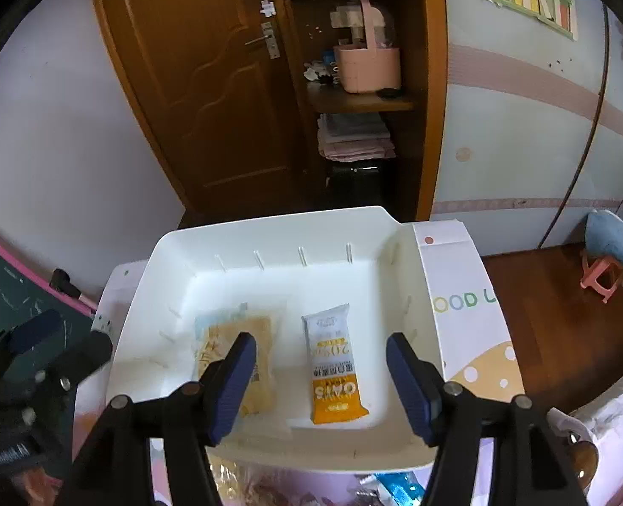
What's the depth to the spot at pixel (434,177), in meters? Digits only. 0.698
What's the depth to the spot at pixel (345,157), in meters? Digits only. 0.902
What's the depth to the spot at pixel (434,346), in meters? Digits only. 0.171
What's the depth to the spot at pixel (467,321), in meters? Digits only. 0.249
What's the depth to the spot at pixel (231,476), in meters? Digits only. 0.168
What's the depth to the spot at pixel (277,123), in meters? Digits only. 1.183
